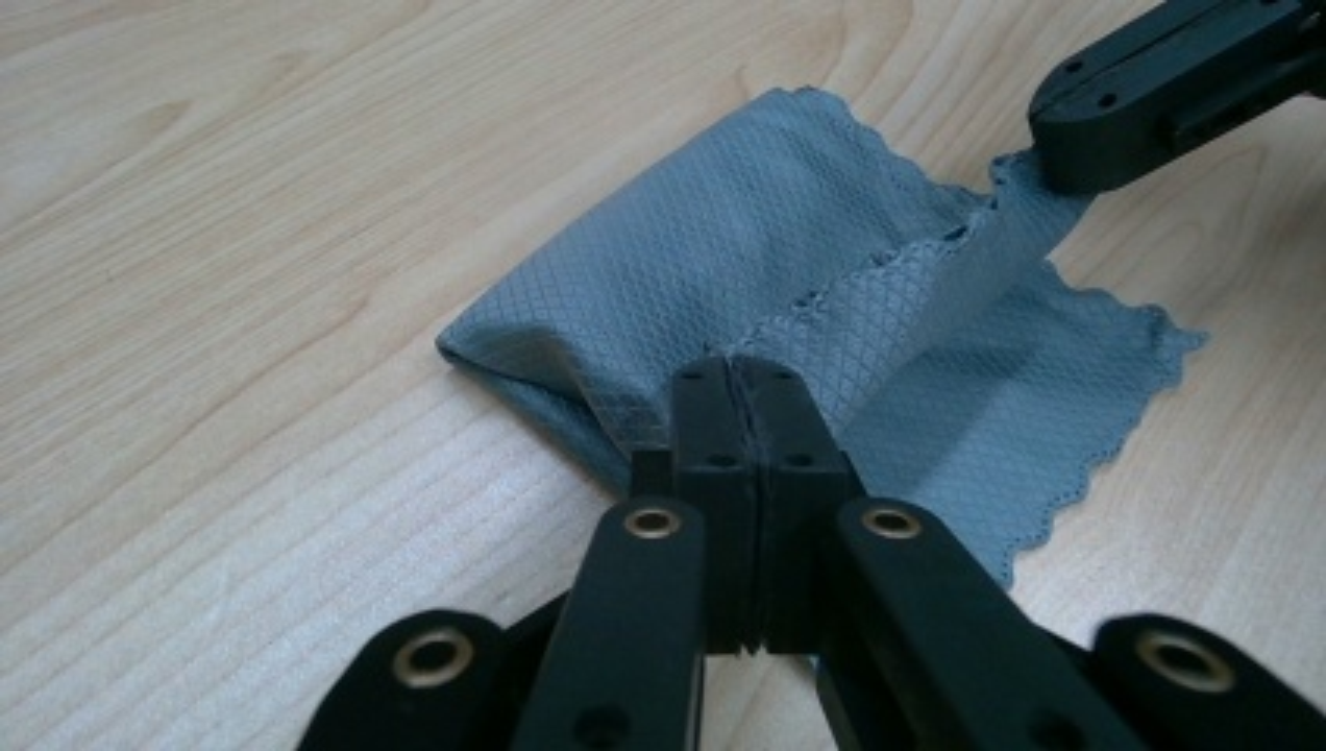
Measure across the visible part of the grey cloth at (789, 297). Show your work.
Actual size ~ 12.1 cm
Edge pixels: (645, 176), (1051, 515)
Apparent size = sqrt((1051 - 645)**2 + (515 - 176)**2) = 529 px
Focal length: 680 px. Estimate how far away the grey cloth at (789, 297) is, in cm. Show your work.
Depth = focal length * actual size / apparent size = 680 * 12.1 / 529 = 15.6 cm
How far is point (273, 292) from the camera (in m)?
0.161
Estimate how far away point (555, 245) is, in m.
0.159
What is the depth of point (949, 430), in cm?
15.3
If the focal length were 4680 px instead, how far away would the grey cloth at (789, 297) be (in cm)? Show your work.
Depth = focal length * actual size / apparent size = 4680 * 12.1 / 529 = 107.0 cm
